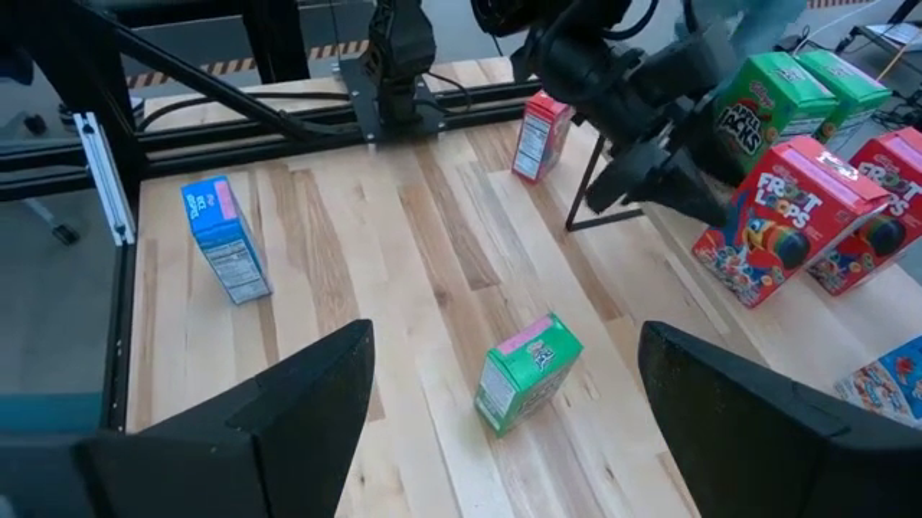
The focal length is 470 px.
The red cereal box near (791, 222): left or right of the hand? I'd say right.
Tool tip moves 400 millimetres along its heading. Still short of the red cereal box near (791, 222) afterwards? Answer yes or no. no
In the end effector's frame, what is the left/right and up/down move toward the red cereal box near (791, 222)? You'd move 221 millimetres right and 33 millimetres down.
